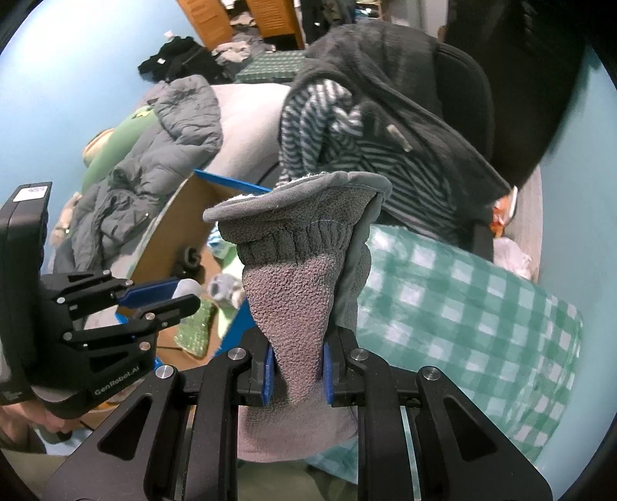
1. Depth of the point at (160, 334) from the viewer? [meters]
about 0.376 m
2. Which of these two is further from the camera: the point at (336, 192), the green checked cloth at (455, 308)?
the green checked cloth at (455, 308)
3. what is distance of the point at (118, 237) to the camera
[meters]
about 0.821 m
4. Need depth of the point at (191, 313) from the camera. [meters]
about 0.167 m
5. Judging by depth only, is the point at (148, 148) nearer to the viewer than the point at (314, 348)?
no
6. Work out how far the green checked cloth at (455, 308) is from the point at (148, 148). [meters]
about 1.414 m
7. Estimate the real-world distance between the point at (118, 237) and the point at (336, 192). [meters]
about 1.078 m
